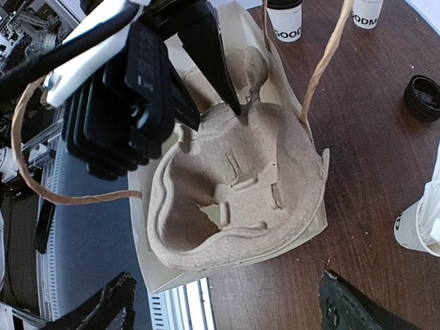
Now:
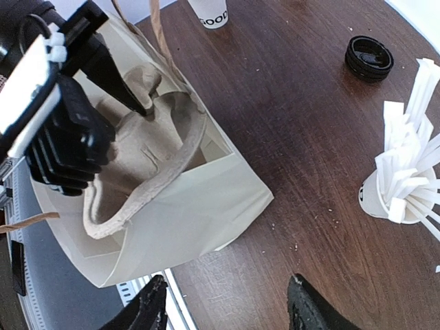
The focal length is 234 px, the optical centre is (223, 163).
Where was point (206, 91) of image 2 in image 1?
hidden
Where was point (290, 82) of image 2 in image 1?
[351, 107]
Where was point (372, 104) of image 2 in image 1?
[422, 143]
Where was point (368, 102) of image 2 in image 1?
[418, 140]
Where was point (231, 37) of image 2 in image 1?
[302, 53]
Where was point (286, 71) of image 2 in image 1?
[349, 95]
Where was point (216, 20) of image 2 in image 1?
[290, 35]
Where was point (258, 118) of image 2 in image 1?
[317, 134]
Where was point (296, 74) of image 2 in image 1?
[357, 100]
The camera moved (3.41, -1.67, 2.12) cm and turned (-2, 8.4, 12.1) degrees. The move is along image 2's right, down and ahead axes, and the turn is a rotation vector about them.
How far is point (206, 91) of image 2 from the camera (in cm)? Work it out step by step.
Same point in image 1: hidden, so can't triangulate
Depth by eye ≈ 43.2 cm
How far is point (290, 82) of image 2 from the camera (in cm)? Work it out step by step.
Same point in image 1: (351, 107)
Lens distortion: too large to triangulate
Depth by eye ≈ 39.5 cm
